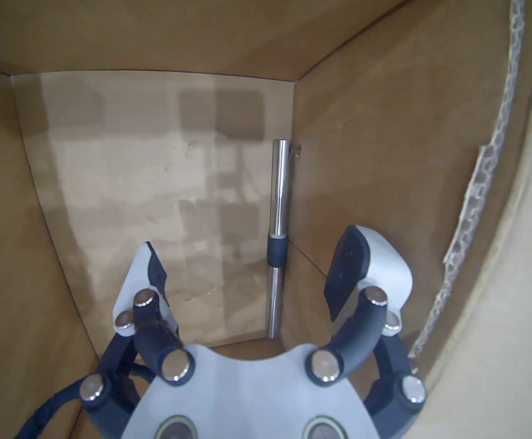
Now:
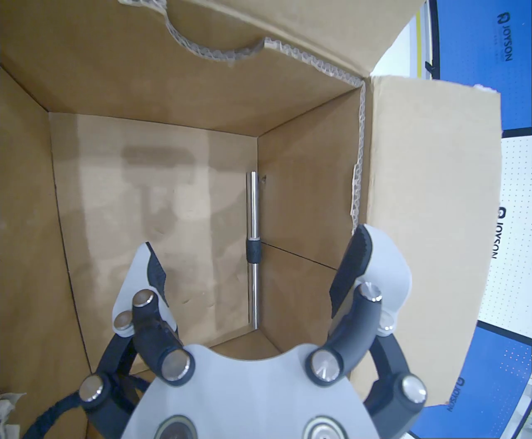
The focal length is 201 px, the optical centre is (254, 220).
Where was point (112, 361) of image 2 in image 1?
on the gripper
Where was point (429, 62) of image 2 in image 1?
out of view
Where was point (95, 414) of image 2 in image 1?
on the gripper
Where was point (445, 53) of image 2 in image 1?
out of view
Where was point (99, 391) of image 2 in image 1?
on the gripper
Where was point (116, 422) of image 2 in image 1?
on the gripper
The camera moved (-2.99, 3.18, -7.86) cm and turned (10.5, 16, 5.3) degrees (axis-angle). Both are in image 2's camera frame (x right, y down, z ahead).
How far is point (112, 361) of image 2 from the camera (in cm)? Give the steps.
Match in image 1: it moves with the camera, so can't triangulate
Estimated depth: about 7.3 cm
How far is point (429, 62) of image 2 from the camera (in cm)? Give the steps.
Match in image 1: out of view, so can't triangulate
Estimated depth: about 161.7 cm
